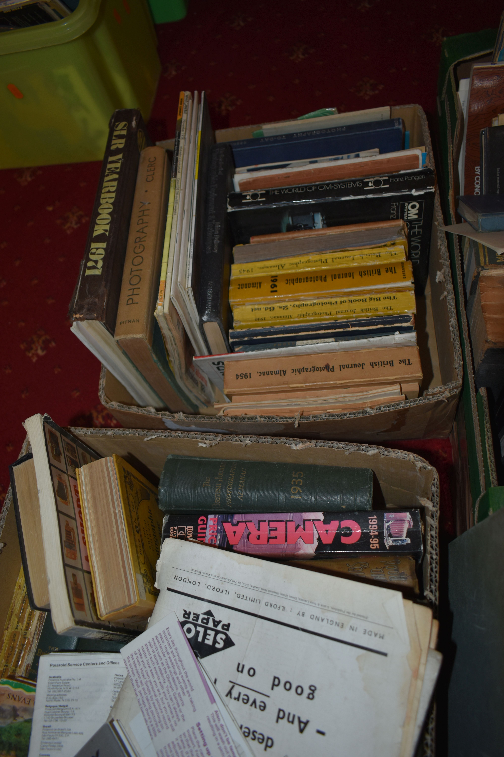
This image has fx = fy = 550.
Q1. Distance of the book with gold lettering at [112, 254] from the lens, in m?
A1. The depth is 0.528 m.

Q2. need distance the dark green book at [261, 487] to the book with gold lettering at [112, 254]
(in m)
A2. They're about 0.263 m apart.

Q3. At what distance from the camera does the brown book cover at [146, 281] appear, in m?
A3. The depth is 0.524 m.

